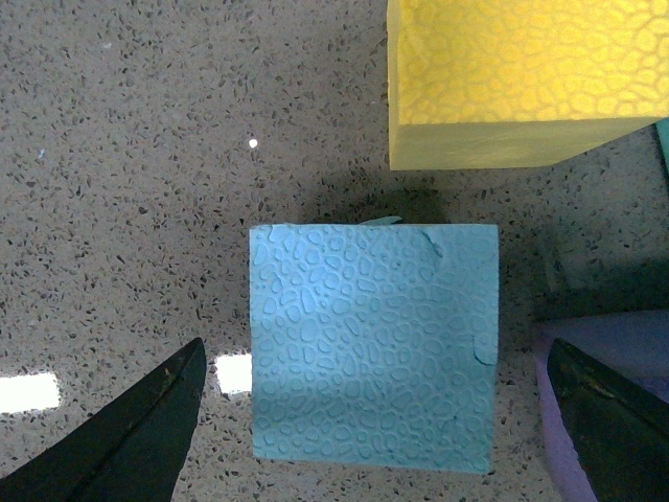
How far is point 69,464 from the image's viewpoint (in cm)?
6.1

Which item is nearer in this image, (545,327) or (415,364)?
(415,364)

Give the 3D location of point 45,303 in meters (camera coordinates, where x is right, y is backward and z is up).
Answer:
(-0.114, -0.162, -0.019)

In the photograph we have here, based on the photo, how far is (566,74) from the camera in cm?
8.0

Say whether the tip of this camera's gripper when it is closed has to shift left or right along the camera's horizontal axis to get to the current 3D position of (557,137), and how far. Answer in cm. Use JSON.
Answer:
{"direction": "right", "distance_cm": 4.4}

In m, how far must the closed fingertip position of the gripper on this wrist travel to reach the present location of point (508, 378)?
0.07

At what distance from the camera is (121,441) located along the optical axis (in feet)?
0.22

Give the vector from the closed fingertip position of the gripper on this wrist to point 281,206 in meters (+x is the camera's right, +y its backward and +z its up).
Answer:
(-0.027, -0.051, 0.041)

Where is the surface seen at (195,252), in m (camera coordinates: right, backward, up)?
(-0.052, -0.156, 0.001)

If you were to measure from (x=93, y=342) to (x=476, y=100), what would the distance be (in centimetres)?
15.9

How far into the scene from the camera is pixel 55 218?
161 millimetres

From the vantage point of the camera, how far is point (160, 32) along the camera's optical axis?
15.3 cm

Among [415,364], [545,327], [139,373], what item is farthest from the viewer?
[139,373]

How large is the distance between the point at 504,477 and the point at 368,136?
0.13 m

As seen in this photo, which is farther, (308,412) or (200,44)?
(200,44)

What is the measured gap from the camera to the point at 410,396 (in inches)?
3.63

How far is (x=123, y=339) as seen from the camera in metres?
0.16

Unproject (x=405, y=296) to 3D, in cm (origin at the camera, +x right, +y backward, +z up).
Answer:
(1.5, -9.2, -0.9)

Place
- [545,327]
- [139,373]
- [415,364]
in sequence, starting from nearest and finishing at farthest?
[415,364], [545,327], [139,373]

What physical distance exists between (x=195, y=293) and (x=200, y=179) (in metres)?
0.04

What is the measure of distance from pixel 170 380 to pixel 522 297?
0.383ft

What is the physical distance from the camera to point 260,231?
3.74 inches

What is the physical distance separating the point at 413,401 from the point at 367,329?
1.9 centimetres

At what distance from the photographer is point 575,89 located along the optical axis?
0.08 metres

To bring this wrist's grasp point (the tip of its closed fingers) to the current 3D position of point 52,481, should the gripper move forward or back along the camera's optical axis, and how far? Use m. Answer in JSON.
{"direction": "back", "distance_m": 0.042}

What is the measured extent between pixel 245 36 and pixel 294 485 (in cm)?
16.8

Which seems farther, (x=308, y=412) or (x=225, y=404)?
(x=225, y=404)
